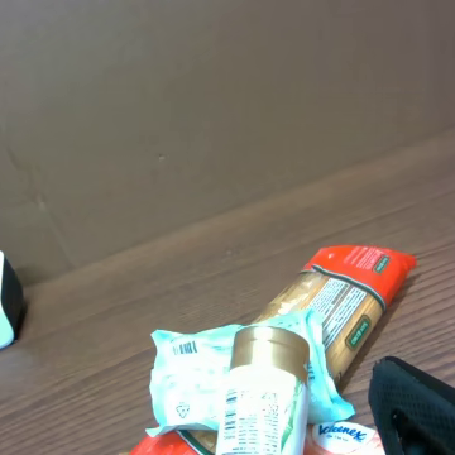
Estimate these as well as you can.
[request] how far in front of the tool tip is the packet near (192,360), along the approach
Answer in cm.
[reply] 15.2 cm.
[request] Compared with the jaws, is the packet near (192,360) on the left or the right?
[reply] Right.
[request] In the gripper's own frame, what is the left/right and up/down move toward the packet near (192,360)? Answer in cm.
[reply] Right by 1.1 cm, down by 13.6 cm.
